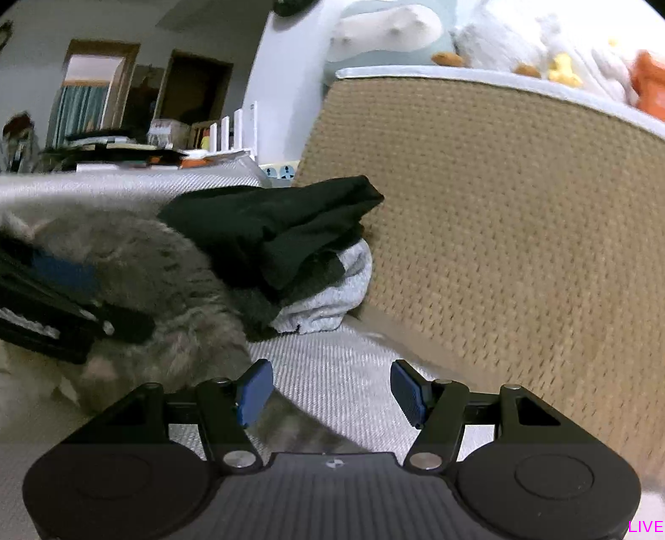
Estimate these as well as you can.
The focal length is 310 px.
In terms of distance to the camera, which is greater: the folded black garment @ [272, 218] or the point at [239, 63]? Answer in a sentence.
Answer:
Depth comparison of the folded black garment @ [272, 218] and the point at [239, 63]: the farther is the point at [239, 63].
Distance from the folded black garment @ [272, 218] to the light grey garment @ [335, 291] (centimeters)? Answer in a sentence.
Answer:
The distance of the light grey garment @ [335, 291] from the folded black garment @ [272, 218] is about 12.8 centimeters.
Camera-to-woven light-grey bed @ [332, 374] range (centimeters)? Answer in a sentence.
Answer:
In this image, the depth of the woven light-grey bed @ [332, 374] is roughly 31.6 centimeters.
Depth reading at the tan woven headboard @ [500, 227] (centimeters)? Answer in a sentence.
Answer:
Judging by eye, the tan woven headboard @ [500, 227] is 35.2 centimeters from the camera.
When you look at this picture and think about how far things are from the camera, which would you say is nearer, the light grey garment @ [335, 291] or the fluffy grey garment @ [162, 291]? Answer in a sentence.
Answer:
Of the light grey garment @ [335, 291] and the fluffy grey garment @ [162, 291], the lower depth value goes to the fluffy grey garment.
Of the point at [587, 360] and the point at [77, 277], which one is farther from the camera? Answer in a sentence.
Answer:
Between the point at [587, 360] and the point at [77, 277], the one that lies farther from the camera is the point at [587, 360].
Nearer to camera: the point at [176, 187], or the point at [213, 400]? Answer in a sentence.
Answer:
Depth-wise, of the point at [176, 187] and the point at [213, 400], the nearer is the point at [213, 400].
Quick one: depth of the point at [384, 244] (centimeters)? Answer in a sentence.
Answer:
The depth at the point at [384, 244] is 45.9 centimeters.
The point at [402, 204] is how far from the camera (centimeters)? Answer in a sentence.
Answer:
The point at [402, 204] sits 44.6 centimeters from the camera.
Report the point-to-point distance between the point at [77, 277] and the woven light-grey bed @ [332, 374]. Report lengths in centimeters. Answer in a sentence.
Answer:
Going straight from the point at [77, 277] to the woven light-grey bed @ [332, 374] covers 25.6 centimeters.
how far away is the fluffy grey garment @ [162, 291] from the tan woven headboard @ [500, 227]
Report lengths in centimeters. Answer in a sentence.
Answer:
Measured in 3D, the distance from the tan woven headboard @ [500, 227] to the fluffy grey garment @ [162, 291] is 37.1 centimeters.
